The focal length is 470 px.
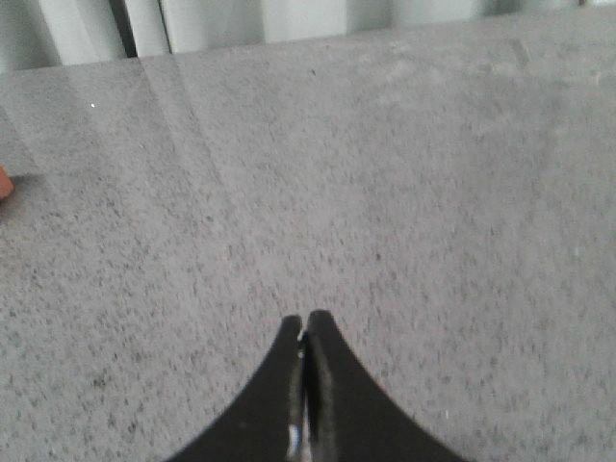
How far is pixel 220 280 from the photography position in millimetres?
295

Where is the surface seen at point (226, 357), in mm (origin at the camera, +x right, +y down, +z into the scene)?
(-41, 73, 252)

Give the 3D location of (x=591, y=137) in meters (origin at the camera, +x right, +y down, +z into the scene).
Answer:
(0.225, -0.065, 0.375)

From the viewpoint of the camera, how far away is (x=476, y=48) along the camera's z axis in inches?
20.84

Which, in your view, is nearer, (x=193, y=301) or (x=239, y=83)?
(x=193, y=301)

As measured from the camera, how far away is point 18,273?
1.048ft

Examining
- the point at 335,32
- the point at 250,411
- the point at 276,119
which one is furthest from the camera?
the point at 335,32

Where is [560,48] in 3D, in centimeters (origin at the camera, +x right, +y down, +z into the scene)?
(27.1, -18.2, 50.7)

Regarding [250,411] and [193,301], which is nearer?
[250,411]

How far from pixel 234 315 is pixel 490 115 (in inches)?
11.33

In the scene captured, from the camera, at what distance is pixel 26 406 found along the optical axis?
9.52 inches

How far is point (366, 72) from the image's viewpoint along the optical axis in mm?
512

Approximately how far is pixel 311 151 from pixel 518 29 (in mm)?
334

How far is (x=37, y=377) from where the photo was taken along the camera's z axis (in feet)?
0.835

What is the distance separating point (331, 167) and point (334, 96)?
127mm

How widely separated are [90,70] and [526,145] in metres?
0.505

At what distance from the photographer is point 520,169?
1.155ft

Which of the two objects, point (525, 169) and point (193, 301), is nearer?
point (193, 301)

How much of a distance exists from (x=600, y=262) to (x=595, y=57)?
0.305 metres

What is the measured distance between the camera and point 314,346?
3.70 inches

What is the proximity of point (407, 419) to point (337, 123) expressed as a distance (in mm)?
381

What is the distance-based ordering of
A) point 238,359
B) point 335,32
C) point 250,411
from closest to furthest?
point 250,411 < point 238,359 < point 335,32

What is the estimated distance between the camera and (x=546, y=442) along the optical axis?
20.3 centimetres
